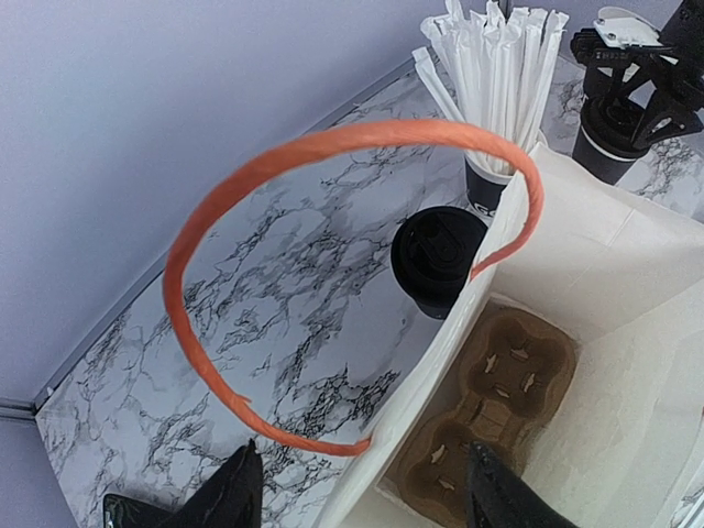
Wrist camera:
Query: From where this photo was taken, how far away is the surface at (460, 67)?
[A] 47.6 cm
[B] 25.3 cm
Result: [B] 25.3 cm
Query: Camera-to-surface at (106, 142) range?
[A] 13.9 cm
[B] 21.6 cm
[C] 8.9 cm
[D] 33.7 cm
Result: [D] 33.7 cm
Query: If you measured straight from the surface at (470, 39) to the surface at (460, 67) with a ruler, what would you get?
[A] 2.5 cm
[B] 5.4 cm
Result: [A] 2.5 cm
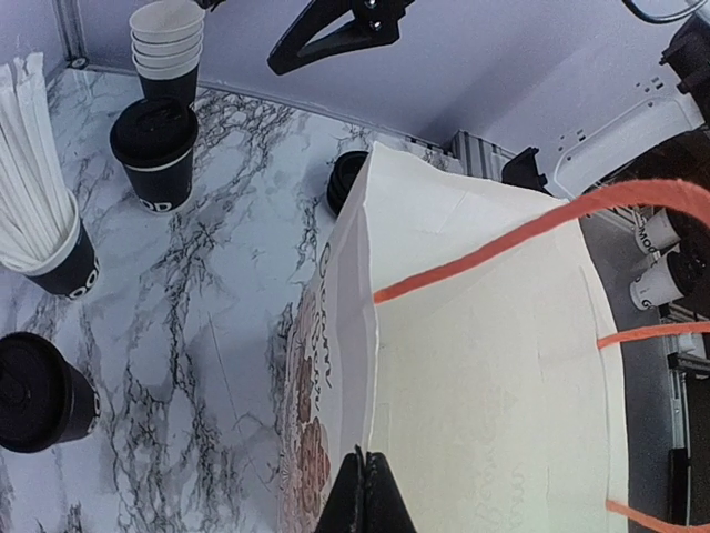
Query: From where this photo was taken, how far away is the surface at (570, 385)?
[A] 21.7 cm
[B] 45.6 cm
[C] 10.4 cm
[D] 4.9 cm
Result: [A] 21.7 cm
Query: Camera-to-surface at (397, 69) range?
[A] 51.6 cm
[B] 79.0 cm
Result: [A] 51.6 cm
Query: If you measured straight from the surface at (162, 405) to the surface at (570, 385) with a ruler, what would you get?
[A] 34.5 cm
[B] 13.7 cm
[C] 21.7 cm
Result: [A] 34.5 cm
